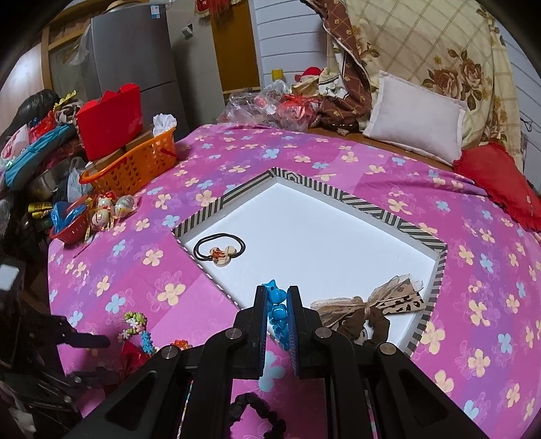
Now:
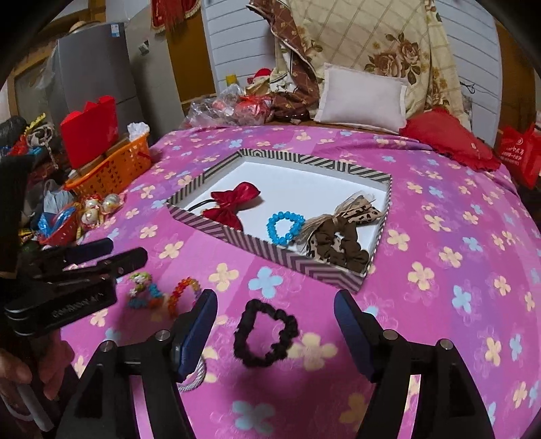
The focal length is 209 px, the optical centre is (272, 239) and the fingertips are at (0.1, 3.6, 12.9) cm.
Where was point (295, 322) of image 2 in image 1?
[284, 427]
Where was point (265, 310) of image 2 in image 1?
[256, 407]
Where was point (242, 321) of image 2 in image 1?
[230, 412]
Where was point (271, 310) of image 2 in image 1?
[262, 408]
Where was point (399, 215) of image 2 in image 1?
[442, 300]
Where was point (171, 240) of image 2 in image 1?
[173, 279]
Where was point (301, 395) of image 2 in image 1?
out of view
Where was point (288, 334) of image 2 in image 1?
[275, 436]
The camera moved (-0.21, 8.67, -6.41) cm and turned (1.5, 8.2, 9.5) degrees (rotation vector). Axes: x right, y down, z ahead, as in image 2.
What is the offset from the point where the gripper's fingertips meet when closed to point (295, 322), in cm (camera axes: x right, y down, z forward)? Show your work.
In image 1: (284, 427)
Lens distortion: too large to triangulate
Depth ~ 18.9 cm
Right of the camera ~ 2.2 cm
Down from the camera ~ 7.9 cm
From the fingertips = (right, down, depth) - fingertips = (2.2, 7.9, 18.9) - (0.1, 3.6, 12.9) = (2.1, 4.3, 6.0) cm
Would the fingertips close on that exact spot? no
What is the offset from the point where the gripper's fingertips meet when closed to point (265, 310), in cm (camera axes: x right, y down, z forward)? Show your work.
In image 1: (256, 407)
Lens distortion: too large to triangulate
Depth ~ 20.3 cm
Right of the camera ~ -0.7 cm
Down from the camera ~ 7.2 cm
From the fingertips = (right, down, depth) - fingertips = (-0.7, 7.2, 20.3) - (0.1, 3.6, 12.9) = (-0.8, 3.6, 7.4) cm
Would the fingertips close on that exact spot? no
